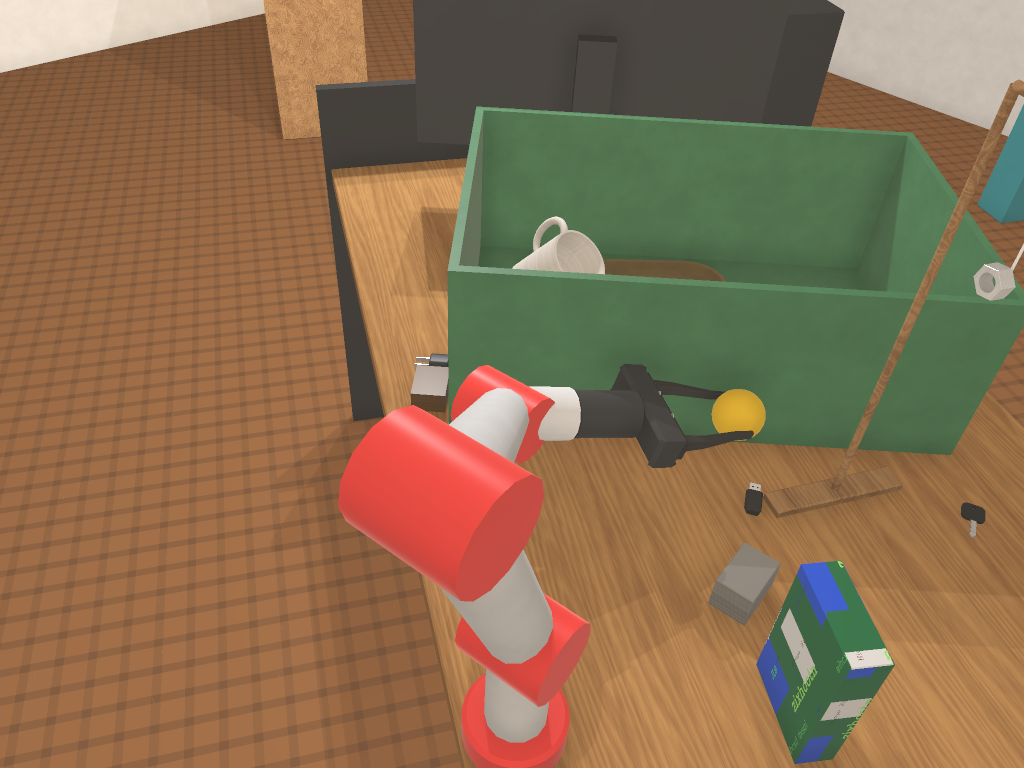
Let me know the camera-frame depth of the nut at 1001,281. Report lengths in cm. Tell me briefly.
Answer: Depth: 66.7 cm.
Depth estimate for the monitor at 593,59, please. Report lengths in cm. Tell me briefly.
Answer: 121.7 cm from the camera.
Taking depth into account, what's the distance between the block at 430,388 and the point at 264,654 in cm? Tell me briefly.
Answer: About 70.0 cm.
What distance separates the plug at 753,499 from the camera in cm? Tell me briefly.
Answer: 93.1 cm or so.
